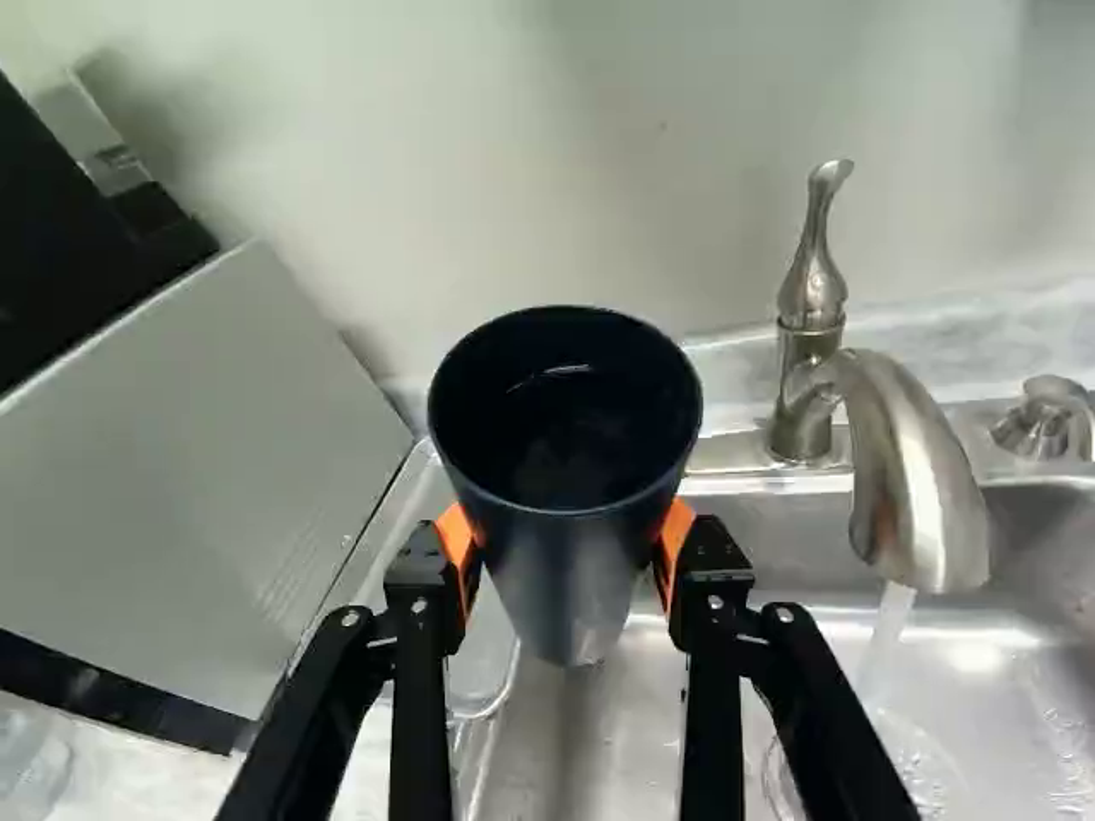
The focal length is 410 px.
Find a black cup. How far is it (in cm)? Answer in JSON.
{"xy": [565, 409], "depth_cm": 14.0}
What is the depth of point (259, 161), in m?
0.414
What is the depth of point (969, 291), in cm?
38.7
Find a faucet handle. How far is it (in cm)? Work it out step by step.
Location: (811, 298)
Edge pixels: (811, 328), (817, 166)
Span in pixels = √((817 - 811)² + (328 - 166)²) = 162 px
Physical span ≈ 11.3 cm
Distance from the camera = focal length × physical span / span in pixels = 410 × 11.3 / 162 = 28.6 cm
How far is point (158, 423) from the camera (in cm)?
30.4
